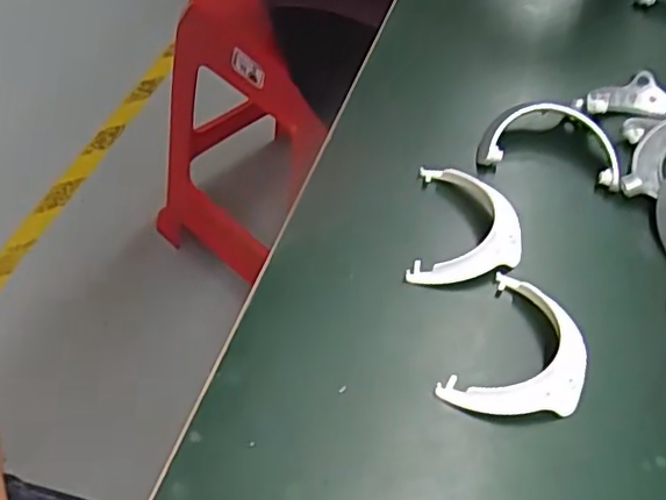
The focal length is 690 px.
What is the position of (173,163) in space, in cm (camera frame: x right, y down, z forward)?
(-25.3, -13.8, 109.4)

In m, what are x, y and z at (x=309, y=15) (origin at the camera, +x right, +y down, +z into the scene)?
(-0.024, -0.245, 0.721)

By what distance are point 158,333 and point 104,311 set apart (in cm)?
10.9

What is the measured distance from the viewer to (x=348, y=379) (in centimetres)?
27.4

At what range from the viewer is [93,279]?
1.270 m

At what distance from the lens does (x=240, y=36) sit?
890 millimetres

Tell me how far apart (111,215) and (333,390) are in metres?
1.066

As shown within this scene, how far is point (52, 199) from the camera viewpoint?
1.260 meters

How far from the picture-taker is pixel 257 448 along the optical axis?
0.255 metres

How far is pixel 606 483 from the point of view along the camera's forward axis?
0.867ft

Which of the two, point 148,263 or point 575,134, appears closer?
point 575,134

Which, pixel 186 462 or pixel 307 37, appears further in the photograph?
pixel 307 37

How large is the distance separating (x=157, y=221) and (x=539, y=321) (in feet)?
3.270

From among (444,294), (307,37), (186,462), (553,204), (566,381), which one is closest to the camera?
(186,462)

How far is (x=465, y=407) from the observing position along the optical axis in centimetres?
27.1

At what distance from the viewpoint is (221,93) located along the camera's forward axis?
3.513ft

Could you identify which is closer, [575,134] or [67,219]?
[575,134]

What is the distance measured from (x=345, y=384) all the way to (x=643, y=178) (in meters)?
0.193

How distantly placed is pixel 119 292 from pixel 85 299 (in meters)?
0.067

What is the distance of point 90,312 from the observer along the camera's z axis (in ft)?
4.197

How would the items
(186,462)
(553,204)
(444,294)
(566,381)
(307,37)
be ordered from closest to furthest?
(186,462) < (566,381) < (444,294) < (553,204) < (307,37)

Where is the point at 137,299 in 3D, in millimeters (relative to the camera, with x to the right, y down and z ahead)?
(-358, 91, 1264)

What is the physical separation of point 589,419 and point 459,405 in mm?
53
